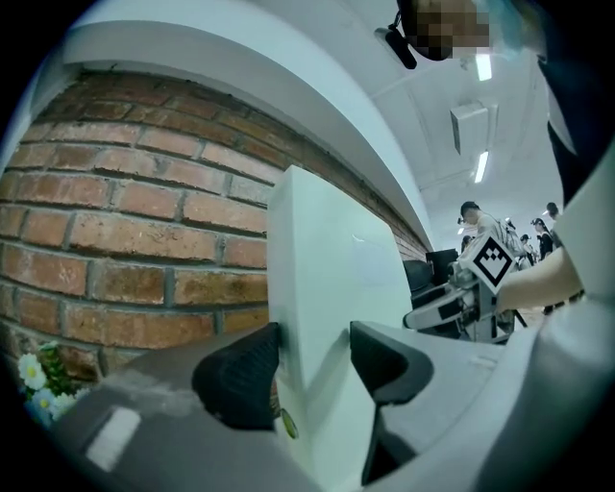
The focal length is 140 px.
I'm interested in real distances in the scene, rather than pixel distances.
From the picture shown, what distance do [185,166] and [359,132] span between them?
420 millimetres

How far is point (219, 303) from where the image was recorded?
0.181 m

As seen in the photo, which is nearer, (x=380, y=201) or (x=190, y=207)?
(x=190, y=207)

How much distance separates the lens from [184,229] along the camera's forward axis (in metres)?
0.166

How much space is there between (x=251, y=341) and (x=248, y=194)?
0.250m

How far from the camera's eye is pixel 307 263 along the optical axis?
98mm

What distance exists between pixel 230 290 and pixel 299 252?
16.0 centimetres

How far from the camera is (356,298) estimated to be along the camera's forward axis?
112 millimetres

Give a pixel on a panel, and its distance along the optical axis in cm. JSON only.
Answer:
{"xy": [327, 259], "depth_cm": 10.6}

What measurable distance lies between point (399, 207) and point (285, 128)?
75.2 centimetres

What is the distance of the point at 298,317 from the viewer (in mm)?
83

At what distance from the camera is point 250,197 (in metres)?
0.246

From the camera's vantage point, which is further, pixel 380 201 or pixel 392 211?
pixel 392 211

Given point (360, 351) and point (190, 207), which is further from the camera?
point (190, 207)

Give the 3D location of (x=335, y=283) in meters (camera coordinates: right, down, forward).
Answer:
(0.018, 0.025, 0.105)

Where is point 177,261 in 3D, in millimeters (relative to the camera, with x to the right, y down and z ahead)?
(-179, 16, 153)

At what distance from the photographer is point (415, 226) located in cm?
110.7

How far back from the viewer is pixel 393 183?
553mm
